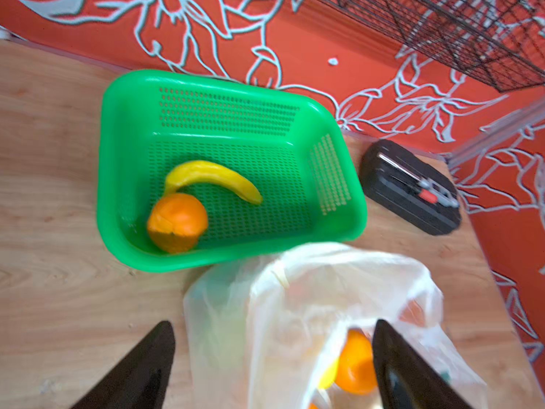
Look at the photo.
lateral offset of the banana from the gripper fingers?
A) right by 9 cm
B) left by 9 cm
B)
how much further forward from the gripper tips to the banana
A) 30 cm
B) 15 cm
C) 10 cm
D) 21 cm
A)
